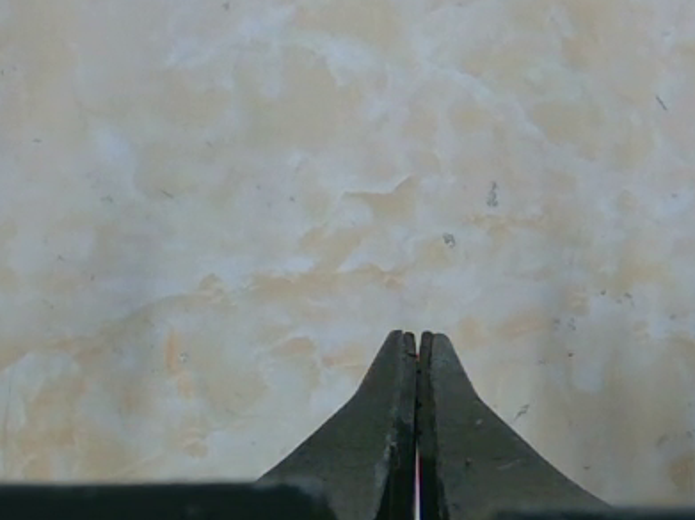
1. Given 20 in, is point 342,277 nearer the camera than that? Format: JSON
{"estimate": true}
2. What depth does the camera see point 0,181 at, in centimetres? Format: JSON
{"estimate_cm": 25.1}
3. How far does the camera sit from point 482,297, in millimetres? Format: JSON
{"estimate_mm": 281}
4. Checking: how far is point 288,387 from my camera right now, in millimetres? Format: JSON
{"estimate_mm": 261}
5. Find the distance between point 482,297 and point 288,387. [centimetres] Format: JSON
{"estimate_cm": 7.8}
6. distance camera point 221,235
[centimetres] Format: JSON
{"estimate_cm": 26.4}
